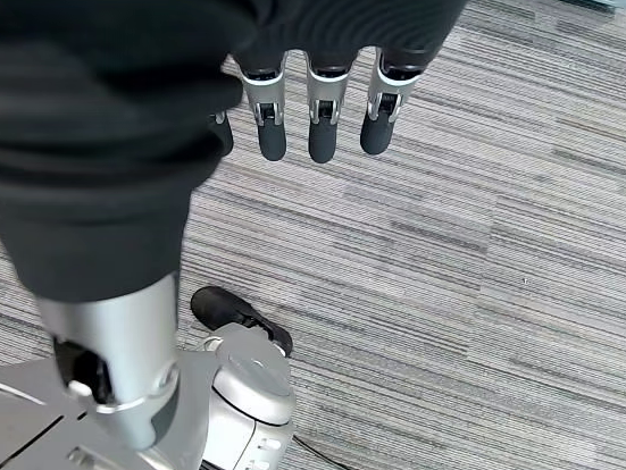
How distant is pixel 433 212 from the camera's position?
2.103 ft

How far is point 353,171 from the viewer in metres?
0.646

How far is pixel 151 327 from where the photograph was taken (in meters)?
0.079

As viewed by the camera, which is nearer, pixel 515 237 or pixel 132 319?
pixel 132 319

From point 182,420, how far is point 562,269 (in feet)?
2.171

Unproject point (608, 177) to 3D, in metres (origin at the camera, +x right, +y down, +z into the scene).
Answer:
(0.540, -0.105, 0.677)

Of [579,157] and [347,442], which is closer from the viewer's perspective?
[347,442]

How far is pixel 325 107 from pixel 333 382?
49.8 cm

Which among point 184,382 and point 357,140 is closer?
point 184,382

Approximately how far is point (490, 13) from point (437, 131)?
0.283m

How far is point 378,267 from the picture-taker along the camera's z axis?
24.18 inches

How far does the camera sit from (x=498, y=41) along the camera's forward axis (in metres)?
0.718

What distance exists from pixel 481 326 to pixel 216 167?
642mm

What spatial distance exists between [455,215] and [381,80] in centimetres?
54.6

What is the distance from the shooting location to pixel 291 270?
602 mm

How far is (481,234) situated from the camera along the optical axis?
2.097 ft

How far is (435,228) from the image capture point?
635 millimetres

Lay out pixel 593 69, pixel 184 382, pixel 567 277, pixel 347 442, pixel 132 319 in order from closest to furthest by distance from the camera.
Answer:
1. pixel 132 319
2. pixel 184 382
3. pixel 347 442
4. pixel 567 277
5. pixel 593 69

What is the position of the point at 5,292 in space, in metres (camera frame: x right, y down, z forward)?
(-0.503, 0.094, 0.555)

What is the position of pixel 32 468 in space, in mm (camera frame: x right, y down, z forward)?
(-111, 93, 133)

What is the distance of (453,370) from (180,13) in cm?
64.8

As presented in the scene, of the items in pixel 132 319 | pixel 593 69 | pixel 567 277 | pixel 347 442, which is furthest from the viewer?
pixel 593 69

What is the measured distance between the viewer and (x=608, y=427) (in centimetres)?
58.8
